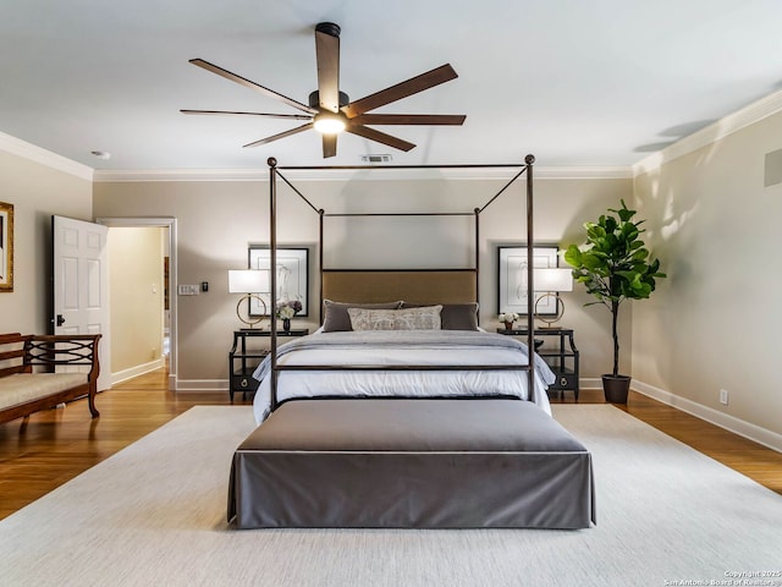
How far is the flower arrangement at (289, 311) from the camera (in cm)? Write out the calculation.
Edges: (276, 310), (302, 310)
Physical span ≈ 29.0 cm
Span in pixels = 302 − 276 = 26 px
Focal length ≈ 480 px
Depth = focal length × physical span ÷ span in pixels = 480 × 29.0 ÷ 26 = 535.4 cm
